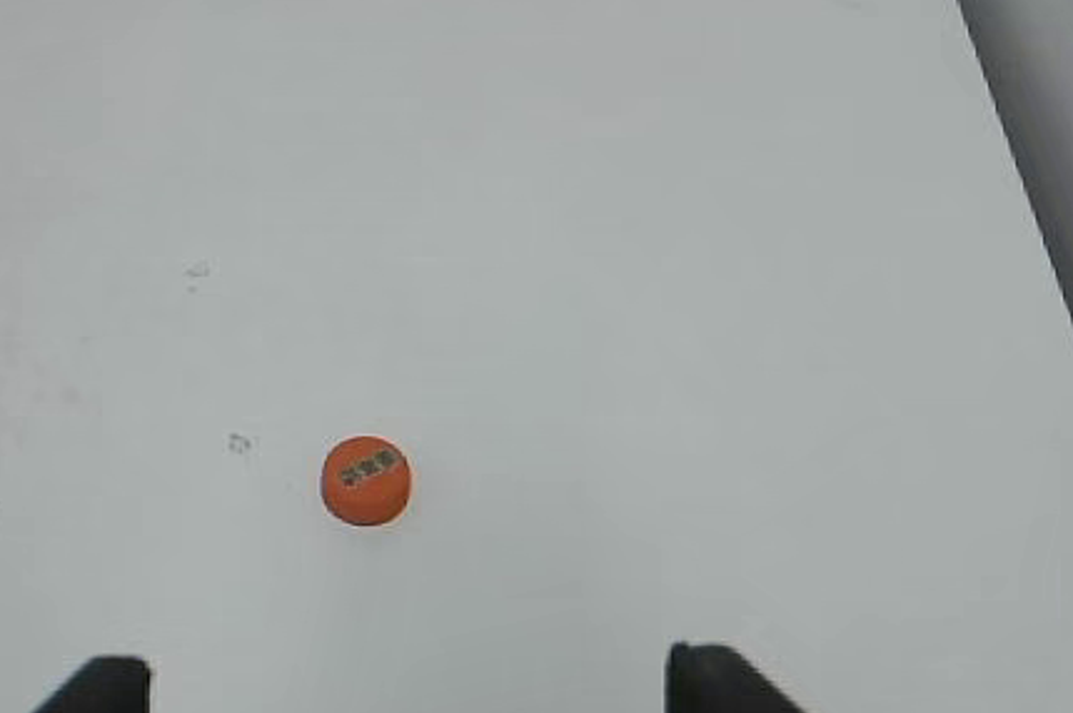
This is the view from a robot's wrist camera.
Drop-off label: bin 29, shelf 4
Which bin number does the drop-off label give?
The label gives bin 29.
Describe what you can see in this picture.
A small round orange object with a strip of dark markings sits on a pale grey surface with a few smudges, with two dark gripper tips at the bottom edge.
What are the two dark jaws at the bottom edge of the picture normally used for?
Gripping and picking things up
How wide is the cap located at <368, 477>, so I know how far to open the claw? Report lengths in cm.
3 centimeters
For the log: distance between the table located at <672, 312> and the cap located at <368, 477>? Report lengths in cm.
15 centimeters
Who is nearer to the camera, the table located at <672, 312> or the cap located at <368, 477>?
the cap
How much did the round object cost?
I can't tell its price from the photo.
